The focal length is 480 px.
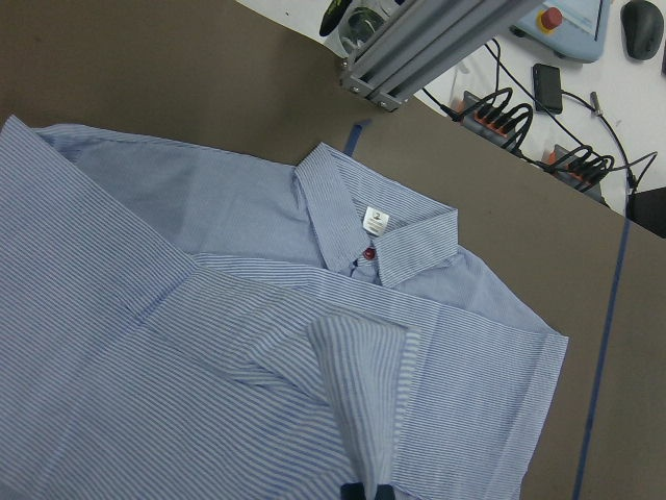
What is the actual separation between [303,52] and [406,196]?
17.5cm

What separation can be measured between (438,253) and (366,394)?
1.178ft

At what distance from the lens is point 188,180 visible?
1.361 ft

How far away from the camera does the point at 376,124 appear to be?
49.8cm

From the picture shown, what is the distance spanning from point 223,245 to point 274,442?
171 mm

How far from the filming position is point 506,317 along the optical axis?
0.544 m

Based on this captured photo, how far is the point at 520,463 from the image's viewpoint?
51.7cm

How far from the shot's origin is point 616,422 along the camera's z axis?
1.958 ft

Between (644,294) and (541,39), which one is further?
(541,39)

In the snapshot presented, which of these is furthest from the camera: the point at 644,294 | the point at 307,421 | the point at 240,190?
the point at 644,294

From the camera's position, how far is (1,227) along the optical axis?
349 mm

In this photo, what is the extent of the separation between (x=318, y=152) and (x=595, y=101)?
0.577 meters

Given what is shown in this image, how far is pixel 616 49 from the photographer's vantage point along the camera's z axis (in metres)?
0.832

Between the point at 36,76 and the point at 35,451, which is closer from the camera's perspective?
the point at 35,451

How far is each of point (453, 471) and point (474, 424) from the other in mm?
52

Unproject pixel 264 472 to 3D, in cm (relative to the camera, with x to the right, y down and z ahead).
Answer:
(-4.7, 14.9, 32.9)

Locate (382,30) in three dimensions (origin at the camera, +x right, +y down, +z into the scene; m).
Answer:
(0.043, -0.193, 0.421)

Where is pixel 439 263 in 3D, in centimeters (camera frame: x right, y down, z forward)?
(11.0, 1.1, 50.3)

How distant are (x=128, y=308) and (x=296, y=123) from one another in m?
0.225

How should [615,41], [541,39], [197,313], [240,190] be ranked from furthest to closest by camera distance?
[615,41] → [541,39] → [240,190] → [197,313]

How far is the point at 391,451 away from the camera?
158 millimetres

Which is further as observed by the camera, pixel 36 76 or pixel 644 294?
pixel 644 294

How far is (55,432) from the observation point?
1.121 ft
